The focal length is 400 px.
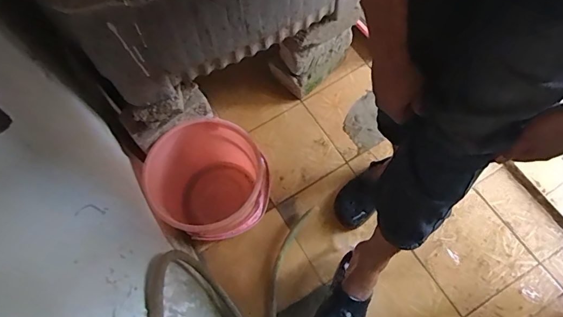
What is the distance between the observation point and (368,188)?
107.7 centimetres

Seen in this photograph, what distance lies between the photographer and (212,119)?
39.33 inches

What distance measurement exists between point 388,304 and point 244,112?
2.271 feet

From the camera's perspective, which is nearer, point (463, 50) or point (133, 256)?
point (463, 50)

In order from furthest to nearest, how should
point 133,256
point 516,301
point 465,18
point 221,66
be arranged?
point 516,301 → point 221,66 → point 133,256 → point 465,18

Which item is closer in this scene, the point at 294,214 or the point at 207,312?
the point at 207,312

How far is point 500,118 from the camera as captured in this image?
51.7 cm

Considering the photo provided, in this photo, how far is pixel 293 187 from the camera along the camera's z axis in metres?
1.146

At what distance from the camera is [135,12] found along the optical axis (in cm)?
64.5

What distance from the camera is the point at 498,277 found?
40.12 inches

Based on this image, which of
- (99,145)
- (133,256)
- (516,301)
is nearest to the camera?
(133,256)

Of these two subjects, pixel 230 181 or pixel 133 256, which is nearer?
pixel 133 256

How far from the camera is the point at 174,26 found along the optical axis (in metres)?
0.705

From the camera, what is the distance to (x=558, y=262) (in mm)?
1018

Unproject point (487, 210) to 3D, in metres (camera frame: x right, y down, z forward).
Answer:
(0.560, 0.141, 1.082)

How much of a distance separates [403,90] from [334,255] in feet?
2.006

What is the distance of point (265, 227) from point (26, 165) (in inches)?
26.47

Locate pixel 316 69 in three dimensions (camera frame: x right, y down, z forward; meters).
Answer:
(0.104, -0.265, 1.178)

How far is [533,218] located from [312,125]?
65.3 cm

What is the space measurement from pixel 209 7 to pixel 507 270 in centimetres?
95.6

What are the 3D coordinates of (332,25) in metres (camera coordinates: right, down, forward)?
(0.132, -0.347, 1.034)

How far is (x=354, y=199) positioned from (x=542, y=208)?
503 millimetres

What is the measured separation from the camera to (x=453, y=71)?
19.60 inches
